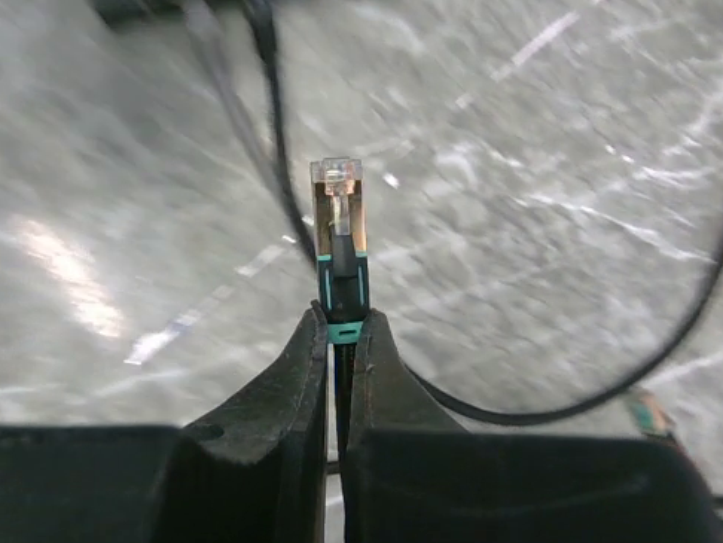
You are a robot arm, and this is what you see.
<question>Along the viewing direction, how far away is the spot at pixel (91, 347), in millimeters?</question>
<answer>272 mm</answer>
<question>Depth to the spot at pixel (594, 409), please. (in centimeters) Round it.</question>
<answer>31 cm</answer>
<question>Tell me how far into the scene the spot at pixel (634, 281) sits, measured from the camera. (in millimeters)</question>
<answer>311 mm</answer>
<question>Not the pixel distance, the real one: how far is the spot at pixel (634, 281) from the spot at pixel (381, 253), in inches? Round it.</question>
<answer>5 in</answer>
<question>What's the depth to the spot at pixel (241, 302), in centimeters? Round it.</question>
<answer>28 cm</answer>
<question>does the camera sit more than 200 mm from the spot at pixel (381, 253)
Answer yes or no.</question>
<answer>yes</answer>
